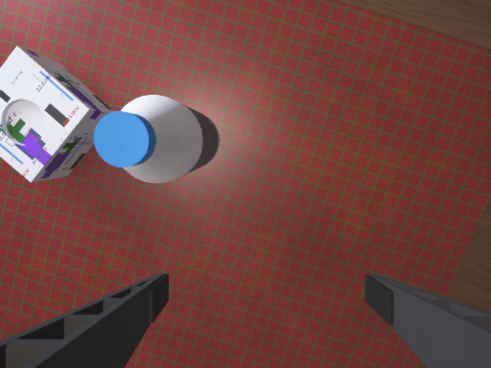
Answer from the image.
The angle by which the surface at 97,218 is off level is 0°.
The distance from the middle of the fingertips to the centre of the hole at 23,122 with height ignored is 24.1 cm.
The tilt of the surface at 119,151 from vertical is 90°.
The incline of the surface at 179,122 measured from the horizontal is 65°.
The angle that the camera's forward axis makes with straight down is 8°.
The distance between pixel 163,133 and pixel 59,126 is 16.5 cm.
